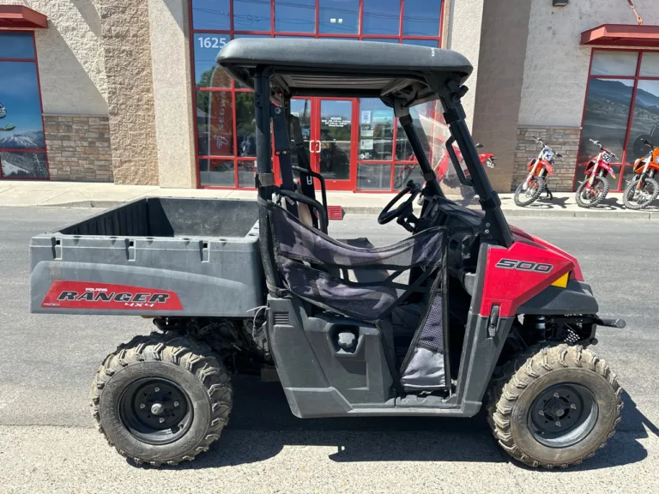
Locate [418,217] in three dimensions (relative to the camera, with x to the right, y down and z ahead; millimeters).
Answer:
(682, -227, 3750)

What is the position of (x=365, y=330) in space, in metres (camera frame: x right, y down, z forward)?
(0.19, 0.45, 2.60)

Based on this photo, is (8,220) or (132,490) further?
(8,220)

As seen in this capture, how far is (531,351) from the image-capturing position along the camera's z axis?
275cm

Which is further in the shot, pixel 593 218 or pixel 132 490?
pixel 593 218

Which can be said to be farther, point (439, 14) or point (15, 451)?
point (439, 14)

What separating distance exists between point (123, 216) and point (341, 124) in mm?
10520

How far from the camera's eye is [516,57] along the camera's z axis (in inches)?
533

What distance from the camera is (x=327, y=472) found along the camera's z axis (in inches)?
109

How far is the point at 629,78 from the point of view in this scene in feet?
47.9

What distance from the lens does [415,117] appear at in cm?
355

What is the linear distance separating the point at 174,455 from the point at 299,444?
74 cm

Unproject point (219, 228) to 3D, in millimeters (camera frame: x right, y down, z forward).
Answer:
(-934, -156, 4137)

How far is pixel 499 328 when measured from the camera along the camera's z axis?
259cm

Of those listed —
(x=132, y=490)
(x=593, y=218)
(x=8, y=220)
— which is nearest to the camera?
(x=132, y=490)

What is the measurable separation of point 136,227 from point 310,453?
221 centimetres

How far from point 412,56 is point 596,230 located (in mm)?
9431

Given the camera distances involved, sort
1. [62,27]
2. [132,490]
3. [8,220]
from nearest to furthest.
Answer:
[132,490]
[8,220]
[62,27]

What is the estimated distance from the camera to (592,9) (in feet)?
45.2

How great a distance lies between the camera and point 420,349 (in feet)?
8.88

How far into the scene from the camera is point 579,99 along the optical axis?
14.4 meters

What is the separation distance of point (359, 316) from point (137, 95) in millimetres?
12954

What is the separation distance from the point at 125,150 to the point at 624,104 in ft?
48.9
